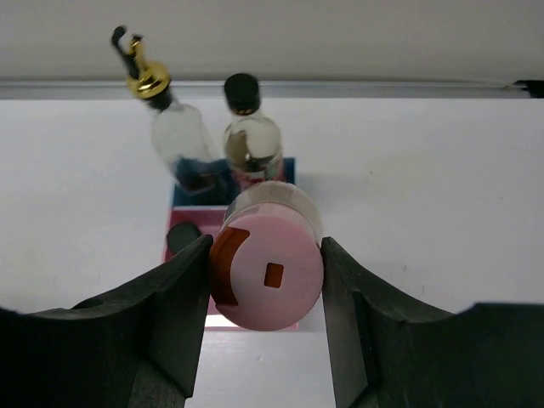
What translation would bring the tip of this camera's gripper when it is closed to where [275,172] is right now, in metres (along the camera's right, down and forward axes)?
(0.002, -0.051, 0.228)

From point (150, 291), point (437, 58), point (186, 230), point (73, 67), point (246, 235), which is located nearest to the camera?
point (150, 291)

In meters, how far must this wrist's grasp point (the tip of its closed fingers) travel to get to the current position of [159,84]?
0.19

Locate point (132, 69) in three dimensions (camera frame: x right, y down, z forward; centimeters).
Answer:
(-11.3, -10.1, 25.3)

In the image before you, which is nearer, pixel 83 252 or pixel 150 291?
pixel 150 291

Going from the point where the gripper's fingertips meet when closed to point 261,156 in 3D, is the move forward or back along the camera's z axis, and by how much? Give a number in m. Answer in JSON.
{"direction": "forward", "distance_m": 0.195}

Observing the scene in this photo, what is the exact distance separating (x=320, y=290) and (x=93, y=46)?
2.022 ft

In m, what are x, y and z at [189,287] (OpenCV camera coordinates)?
(-0.028, 0.027, 0.105)

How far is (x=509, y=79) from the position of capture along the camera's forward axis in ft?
1.98

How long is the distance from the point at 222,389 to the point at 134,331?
1.351 feet

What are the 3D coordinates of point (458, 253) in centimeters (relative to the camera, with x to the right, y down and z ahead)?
(25.7, 7.5, 47.5)

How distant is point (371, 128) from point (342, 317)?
0.51 metres

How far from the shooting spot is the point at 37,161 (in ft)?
1.80

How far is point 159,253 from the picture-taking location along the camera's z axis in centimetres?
48.6

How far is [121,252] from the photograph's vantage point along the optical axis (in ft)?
1.60

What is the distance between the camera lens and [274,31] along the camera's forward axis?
51.9 cm

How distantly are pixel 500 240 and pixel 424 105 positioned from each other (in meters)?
0.25

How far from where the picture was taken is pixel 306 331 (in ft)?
1.45

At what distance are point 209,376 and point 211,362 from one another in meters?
0.02

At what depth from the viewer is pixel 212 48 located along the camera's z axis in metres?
0.56

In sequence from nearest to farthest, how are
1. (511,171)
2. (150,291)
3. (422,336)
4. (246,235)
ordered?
1. (422,336)
2. (150,291)
3. (246,235)
4. (511,171)

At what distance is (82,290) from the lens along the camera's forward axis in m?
0.47

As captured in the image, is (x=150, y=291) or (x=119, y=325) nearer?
(x=119, y=325)

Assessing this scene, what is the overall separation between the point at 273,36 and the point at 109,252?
41.8 cm

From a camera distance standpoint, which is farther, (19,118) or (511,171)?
(19,118)

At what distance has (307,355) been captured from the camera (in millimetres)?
430

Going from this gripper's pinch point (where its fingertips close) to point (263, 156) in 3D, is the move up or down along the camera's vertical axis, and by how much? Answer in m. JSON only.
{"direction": "up", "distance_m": 0.065}
